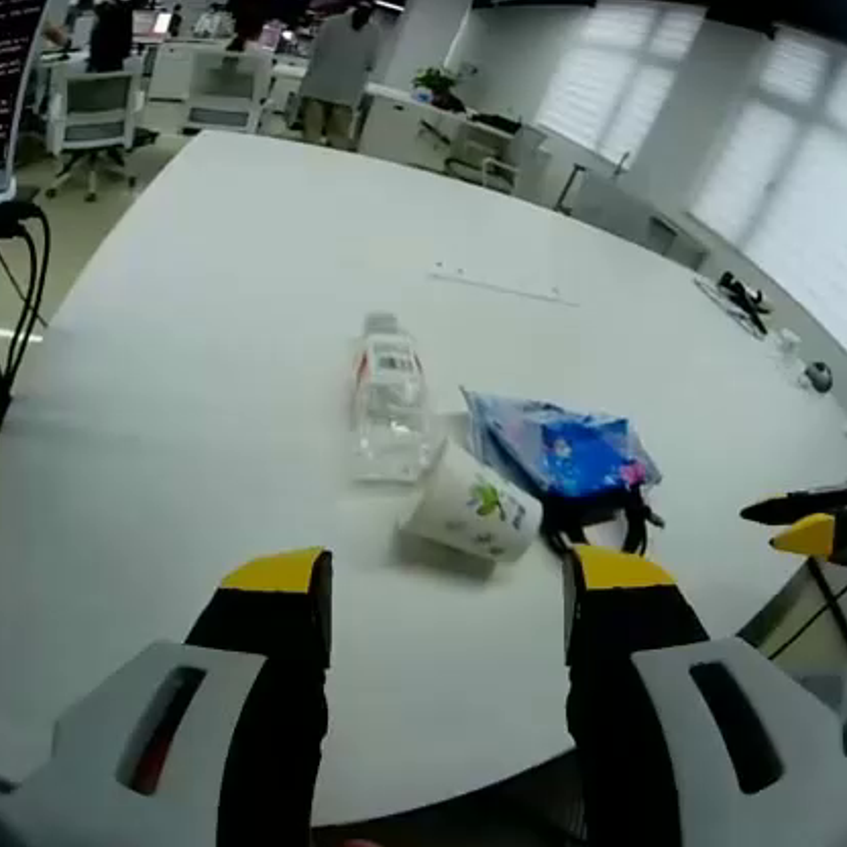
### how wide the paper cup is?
Approximately 0.055 m.

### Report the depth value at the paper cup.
The depth is 0.266 m.

